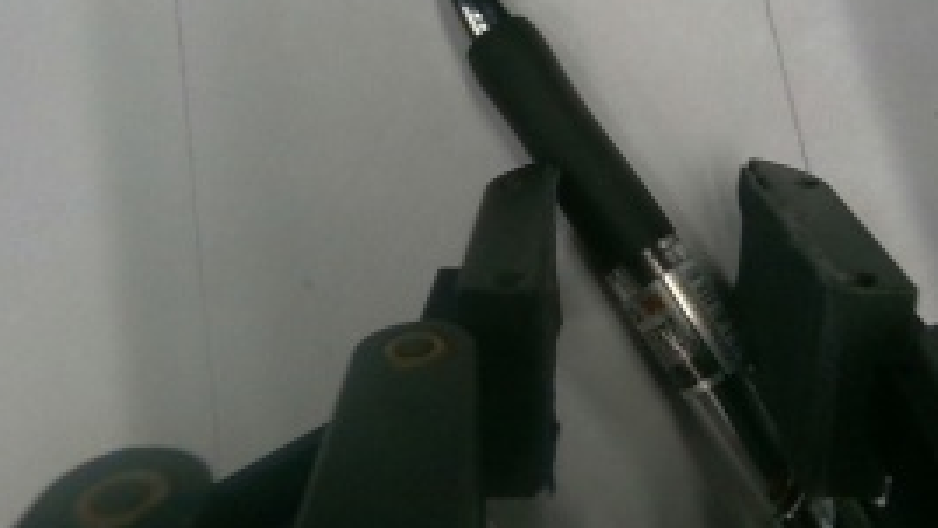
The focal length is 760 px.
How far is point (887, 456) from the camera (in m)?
0.067
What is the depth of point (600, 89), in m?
0.115
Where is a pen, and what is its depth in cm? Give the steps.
Location: (659, 281)
Edges: (615, 298), (690, 253)
Apparent size = √((690 − 615)² + (298 − 253)²) = 87 px
True size ≈ 1.0 cm
Depth = focal length × true size / apparent size = 760 × 1.0 / 87 = 8.7 cm
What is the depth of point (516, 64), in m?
0.096
